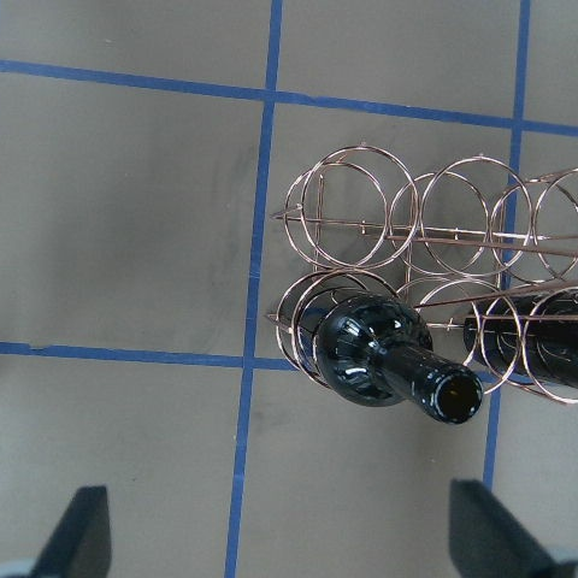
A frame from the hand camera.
Quick sanity check: is the bottle seen at (x=572, y=354) closer than 0.2 metres to the end effector tips?
(A) Yes
(B) No
B

